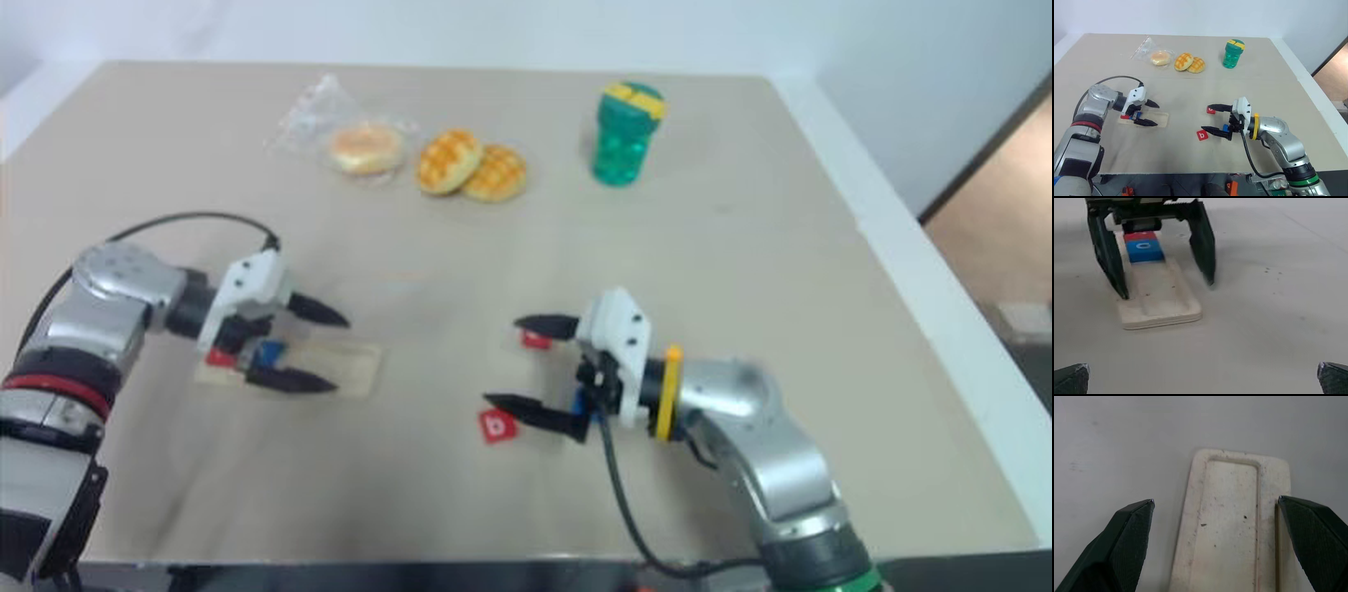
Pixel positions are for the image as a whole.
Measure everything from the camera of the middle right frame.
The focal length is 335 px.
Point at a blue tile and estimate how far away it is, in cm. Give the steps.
Location: (1144, 252)
Edge pixels: (1127, 252), (1160, 249)
Size in the image = √((1160 − 1127)² + (252 − 249)²) = 33 px
True size ≈ 3.2 cm
Distance from the camera = focal length × true size / size in the image = 335 × 3.2 / 33 = 32.5 cm
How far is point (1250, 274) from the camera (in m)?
0.29
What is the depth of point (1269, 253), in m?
0.33
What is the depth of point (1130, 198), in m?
0.27
